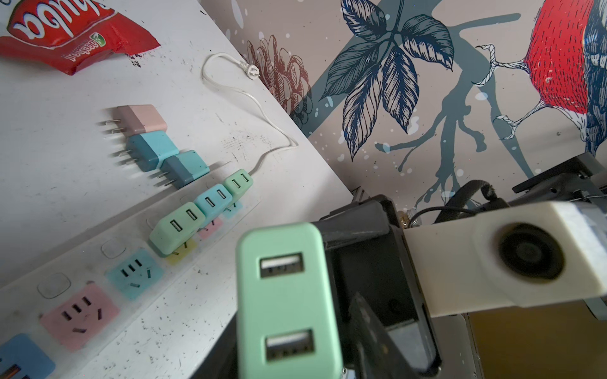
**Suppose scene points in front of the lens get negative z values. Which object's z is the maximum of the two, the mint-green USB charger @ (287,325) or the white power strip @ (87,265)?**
the mint-green USB charger

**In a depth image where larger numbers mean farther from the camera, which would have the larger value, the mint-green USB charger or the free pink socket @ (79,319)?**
the free pink socket

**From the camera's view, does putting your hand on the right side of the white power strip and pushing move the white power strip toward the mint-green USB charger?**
no

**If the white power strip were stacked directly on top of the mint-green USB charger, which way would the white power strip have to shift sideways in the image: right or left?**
right

